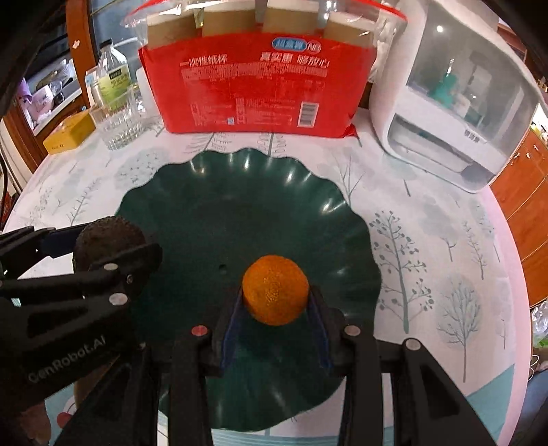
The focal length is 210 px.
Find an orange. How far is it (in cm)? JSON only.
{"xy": [274, 285], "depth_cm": 10.1}
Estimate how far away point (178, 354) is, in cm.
5.8
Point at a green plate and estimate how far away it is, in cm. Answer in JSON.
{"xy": [215, 211], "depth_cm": 18.6}
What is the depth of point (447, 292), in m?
0.162
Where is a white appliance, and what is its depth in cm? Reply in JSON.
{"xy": [425, 96], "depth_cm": 16.0}
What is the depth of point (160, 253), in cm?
12.4
